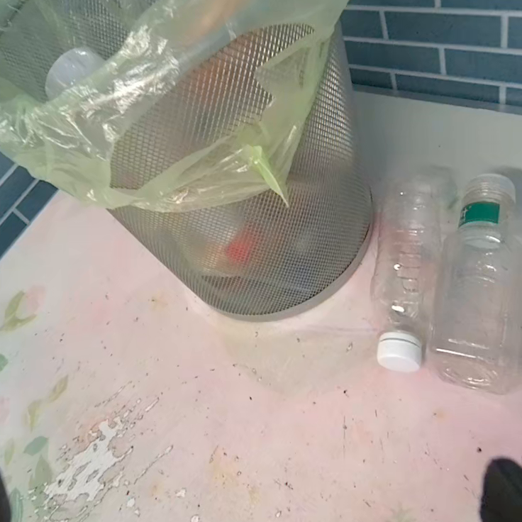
Actual length of the bottle at (476,349), please. Use centimeters.
16.3

More than 9.9 centimetres wide: is that true of the bottle at (476,349)? Answer yes or no.
No.

What distance separates the green label at (480,213) from the bottle at (476,349) (centimeters)?
10.1

